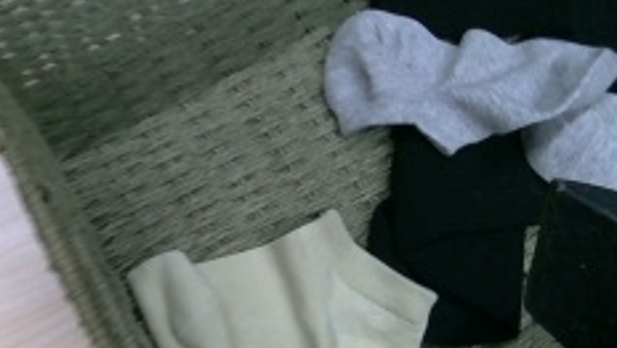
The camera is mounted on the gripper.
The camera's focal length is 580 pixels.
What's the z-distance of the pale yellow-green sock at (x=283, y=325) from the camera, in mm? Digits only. 281
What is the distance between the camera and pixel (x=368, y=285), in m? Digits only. 0.284
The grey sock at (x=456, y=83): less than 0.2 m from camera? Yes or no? No.
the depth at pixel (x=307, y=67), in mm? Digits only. 323
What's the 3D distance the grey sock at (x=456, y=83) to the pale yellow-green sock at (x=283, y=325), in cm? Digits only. 14.9
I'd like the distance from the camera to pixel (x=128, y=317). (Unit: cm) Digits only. 23.2
